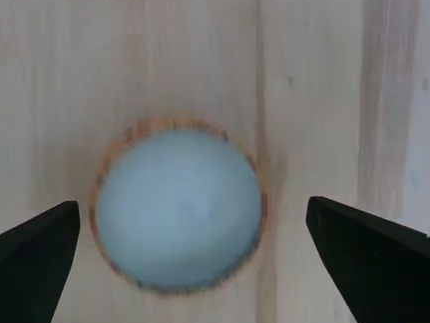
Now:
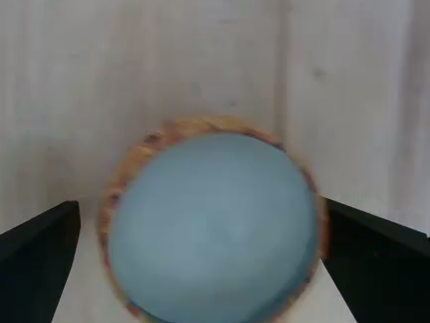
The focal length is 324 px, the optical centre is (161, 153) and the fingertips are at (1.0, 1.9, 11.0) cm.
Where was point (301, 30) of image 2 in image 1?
[275, 47]
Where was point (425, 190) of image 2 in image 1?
[386, 175]
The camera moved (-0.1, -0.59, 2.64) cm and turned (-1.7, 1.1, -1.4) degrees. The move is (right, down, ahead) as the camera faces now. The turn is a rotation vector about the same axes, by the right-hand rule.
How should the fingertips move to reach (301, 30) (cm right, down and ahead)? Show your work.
In image 1: (275, 47)
Lens distortion: small
Without the rotation = (275, 47) rotated by (1.7, -1.1, 1.4) degrees = (272, 40)
Disparity in x = 272 - 301 = -29 px
Pixels from centre = 272 - 161 = 111 px
Depth = (focal length * move right - pixels from centre * move ahead) / disparity = (324 * (-0.1) - 111 * 2.64) / (-29) = (-32.4 - 293.04) / (-29) = -325.44 / (-29) = 11.2 cm
Right of the camera = (x - centre x) * depth / focal length = (301 - 161) * 11.2 / 324 = 4.8 cm
Down from the camera = (y - centre y) * depth / focal length = (30 - 153) * 11.2 / 324 = -4.3 cm
From the fingertips = (right, down, depth) - fingertips = (4.8, -4.3, 11.2) - (1.0, 1.9, 11.0) = (3.8, -6.2, 0.2) cm
If I closed now, would that point be between the fingertips? no
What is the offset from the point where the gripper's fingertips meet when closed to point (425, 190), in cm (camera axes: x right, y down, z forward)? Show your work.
In image 1: (386, 175)
Lens distortion: small
Without the rotation = (386, 175) rotated by (1.7, -1.1, 1.4) degrees = (376, 170)
Disparity in x = 376 - 425 = -49 px
Pixels from centre = 376 - 161 = 215 px
Depth = (focal length * move right - pixels from centre * move ahead) / disparity = (324 * (-0.1) - 215 * 2.64) / (-49) = (-32.4 - 567.6) / (-49) = -600 / (-49) = 12.2 cm
Right of the camera ≈ 10.1 cm
Down from the camera ≈ 1.4 cm
From the fingertips = (right, down, depth) - fingertips = (10.1, 1.4, 12.2) - (1.0, 1.9, 11.0) = (9.1, -0.5, 1.2) cm
If I closed now, would that point be between the fingertips? no
